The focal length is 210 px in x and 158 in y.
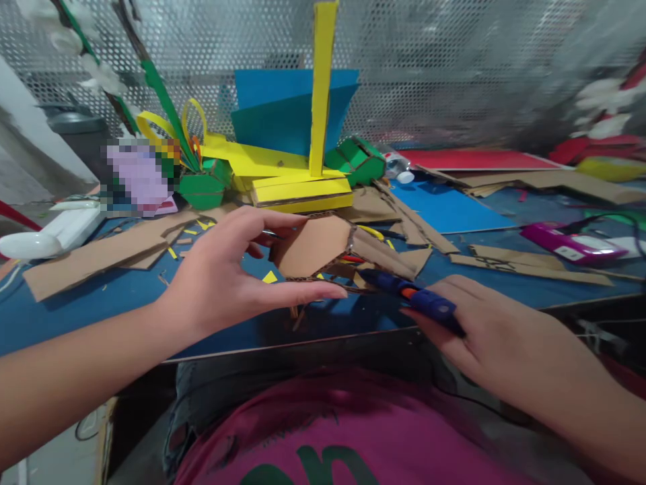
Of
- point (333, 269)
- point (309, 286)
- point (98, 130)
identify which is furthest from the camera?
point (98, 130)

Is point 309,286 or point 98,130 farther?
point 98,130

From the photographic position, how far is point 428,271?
0.347m

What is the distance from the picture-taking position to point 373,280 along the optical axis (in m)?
0.259

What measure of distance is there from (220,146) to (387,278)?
0.493 metres

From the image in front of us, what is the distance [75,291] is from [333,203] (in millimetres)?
420

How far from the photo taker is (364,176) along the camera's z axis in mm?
545

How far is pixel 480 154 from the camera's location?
2.449 feet

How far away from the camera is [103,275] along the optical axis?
23.8cm

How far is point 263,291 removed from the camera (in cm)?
14.4

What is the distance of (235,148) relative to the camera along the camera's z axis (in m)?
0.474

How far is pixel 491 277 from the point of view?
0.357 meters

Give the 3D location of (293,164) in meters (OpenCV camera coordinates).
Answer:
(-0.073, -0.250, 0.521)

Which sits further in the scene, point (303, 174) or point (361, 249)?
point (303, 174)

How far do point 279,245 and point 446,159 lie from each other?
0.692 metres

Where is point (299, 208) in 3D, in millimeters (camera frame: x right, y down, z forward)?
(-42, -79, 379)

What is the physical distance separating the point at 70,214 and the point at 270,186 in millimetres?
371

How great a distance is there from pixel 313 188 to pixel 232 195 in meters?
0.197

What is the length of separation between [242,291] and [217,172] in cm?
34.9

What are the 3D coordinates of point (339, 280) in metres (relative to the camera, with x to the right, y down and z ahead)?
(0.021, 0.069, 0.305)

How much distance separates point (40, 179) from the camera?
123.3 centimetres

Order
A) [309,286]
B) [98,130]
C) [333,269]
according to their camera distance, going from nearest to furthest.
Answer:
[309,286], [333,269], [98,130]
